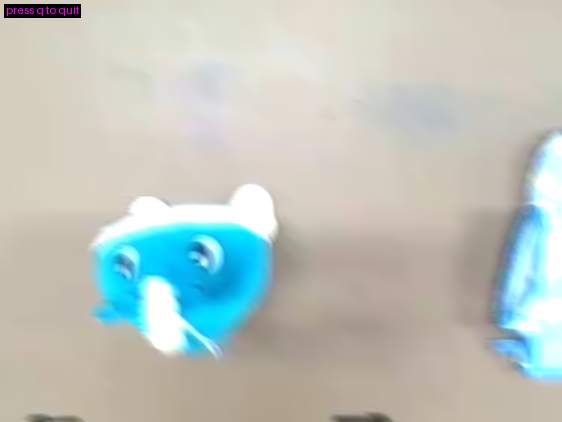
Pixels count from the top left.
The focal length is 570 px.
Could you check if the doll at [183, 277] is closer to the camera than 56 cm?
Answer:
Yep.
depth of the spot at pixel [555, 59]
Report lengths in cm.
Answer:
58.4 cm from the camera.
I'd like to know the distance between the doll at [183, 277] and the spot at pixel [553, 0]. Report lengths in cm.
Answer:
That's roughly 45.3 cm.
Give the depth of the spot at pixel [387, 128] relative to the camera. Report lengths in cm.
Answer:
Its depth is about 58.4 cm.
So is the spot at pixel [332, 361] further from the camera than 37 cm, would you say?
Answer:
Yep.
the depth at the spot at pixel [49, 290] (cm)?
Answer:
The camera is 58.7 cm from the spot at pixel [49, 290].
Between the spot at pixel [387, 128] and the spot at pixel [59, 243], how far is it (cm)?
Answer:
~35.9 cm
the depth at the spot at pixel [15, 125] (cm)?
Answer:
I'd estimate 56.5 cm.
